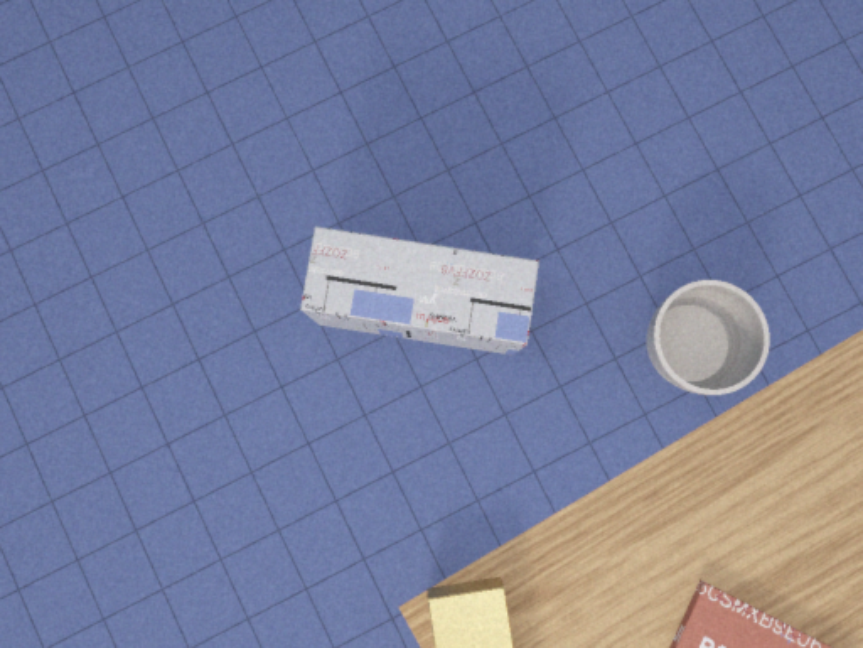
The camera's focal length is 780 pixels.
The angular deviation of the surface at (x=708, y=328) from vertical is 90°.
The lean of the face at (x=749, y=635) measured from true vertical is 90°.
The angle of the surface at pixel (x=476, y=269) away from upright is 90°.
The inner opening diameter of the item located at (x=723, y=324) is 5.5 cm.
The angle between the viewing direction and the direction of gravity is 7°.
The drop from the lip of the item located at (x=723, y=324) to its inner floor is 3.6 cm.
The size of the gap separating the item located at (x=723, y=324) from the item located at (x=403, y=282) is 6.8 cm.
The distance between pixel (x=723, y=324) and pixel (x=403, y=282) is 19.2 cm.
